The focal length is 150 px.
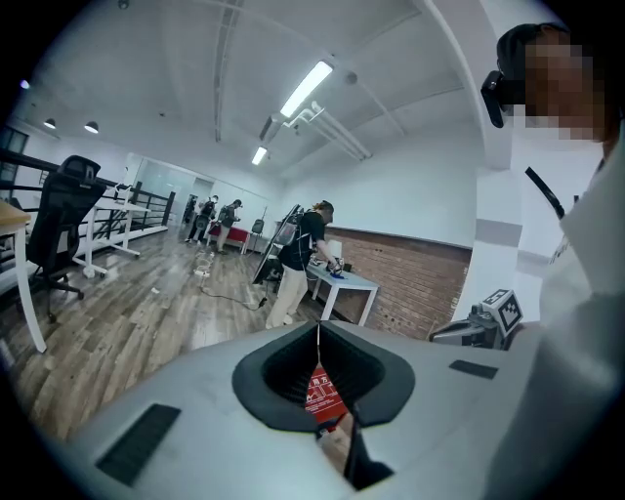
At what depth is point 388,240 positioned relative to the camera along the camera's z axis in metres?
1.859

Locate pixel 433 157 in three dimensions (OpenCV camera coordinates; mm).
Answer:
(1459, -1138, 1381)

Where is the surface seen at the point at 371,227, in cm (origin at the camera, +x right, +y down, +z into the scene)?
(78.2, -30.6, 200.3)

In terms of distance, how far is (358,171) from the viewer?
2.407 m

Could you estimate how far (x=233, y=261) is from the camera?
339.2cm

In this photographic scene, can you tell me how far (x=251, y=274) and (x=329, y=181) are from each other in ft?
8.597

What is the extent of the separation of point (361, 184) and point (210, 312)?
2768 mm

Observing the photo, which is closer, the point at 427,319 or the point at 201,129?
the point at 427,319

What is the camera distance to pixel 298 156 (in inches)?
142.74

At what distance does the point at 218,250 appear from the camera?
369.7cm

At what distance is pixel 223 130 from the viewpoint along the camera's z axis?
3.153 m

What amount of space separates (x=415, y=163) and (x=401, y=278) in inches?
59.66

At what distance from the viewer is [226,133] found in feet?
10.777

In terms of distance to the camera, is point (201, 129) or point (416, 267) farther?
point (201, 129)

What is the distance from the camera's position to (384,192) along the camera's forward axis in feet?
6.304

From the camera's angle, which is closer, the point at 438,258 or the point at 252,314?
the point at 438,258

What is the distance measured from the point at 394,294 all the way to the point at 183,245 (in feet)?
14.640

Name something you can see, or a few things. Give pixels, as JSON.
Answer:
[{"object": "red box", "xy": [321, 393]}]
